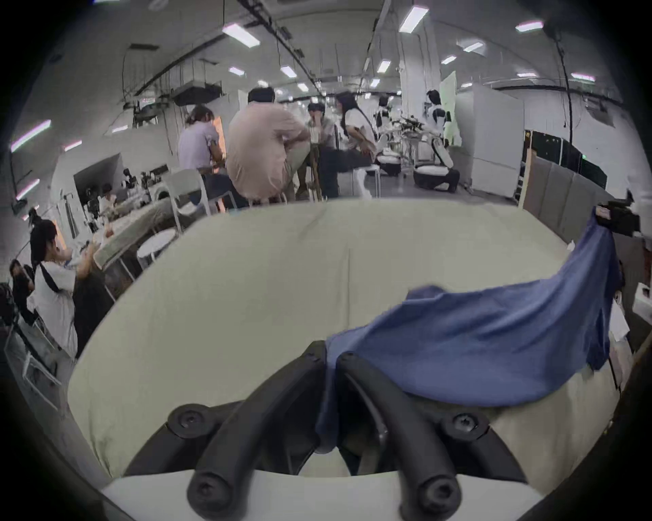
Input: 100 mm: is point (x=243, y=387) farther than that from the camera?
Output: Yes.
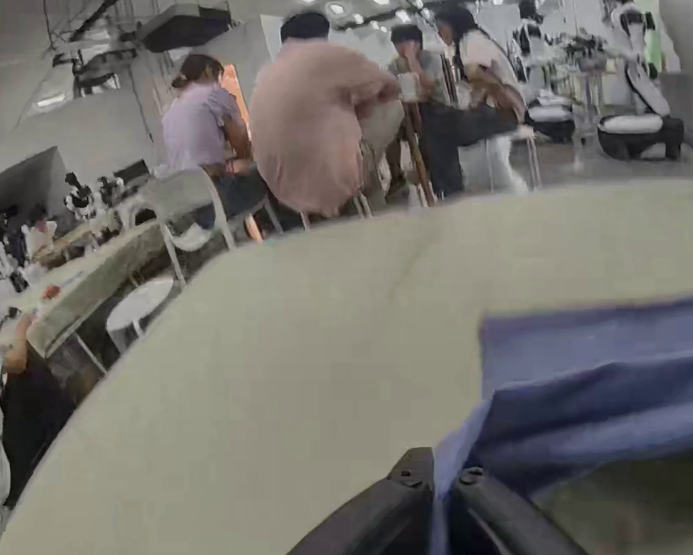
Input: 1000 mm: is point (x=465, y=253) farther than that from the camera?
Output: No.
